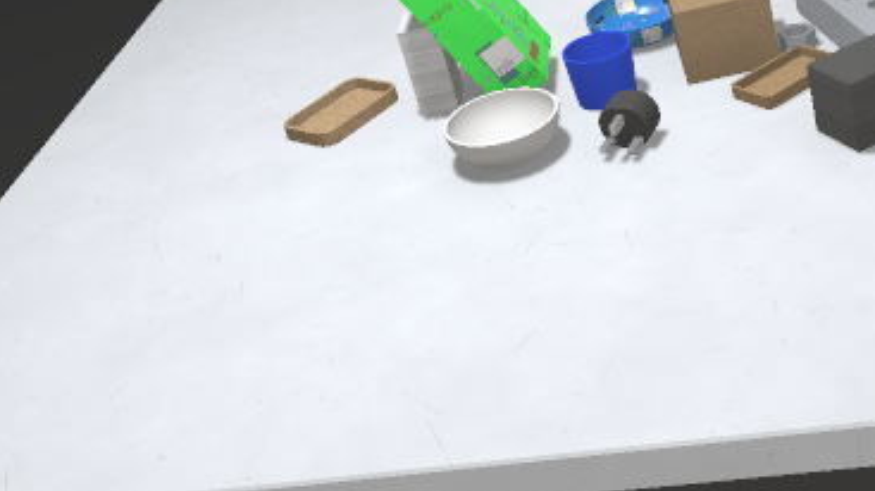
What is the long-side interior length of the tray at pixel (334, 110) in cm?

9

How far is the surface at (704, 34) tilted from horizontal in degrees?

90

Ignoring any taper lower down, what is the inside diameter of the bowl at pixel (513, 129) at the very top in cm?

8

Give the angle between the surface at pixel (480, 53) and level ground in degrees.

90

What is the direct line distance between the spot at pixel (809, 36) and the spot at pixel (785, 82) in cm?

6

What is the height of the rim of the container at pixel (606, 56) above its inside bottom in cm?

4

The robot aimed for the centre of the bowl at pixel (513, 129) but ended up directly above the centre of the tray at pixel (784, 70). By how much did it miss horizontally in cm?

21

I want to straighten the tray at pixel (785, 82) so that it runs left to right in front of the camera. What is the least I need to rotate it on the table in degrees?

33

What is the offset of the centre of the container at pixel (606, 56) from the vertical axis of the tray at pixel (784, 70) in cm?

14

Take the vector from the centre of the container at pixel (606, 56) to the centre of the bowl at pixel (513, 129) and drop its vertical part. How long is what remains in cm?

10

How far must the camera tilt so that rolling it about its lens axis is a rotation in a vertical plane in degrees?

30

